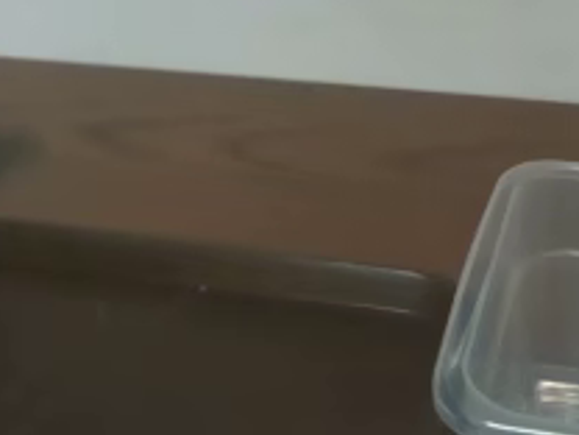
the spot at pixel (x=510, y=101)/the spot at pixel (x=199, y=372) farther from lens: spot at pixel (x=510, y=101)
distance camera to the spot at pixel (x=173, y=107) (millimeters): 628
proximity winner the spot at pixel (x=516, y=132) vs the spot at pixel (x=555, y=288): spot at pixel (x=555, y=288)
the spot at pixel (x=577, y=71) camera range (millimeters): 580
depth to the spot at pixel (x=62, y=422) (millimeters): 365
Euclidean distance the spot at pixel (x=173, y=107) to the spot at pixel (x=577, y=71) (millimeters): 269
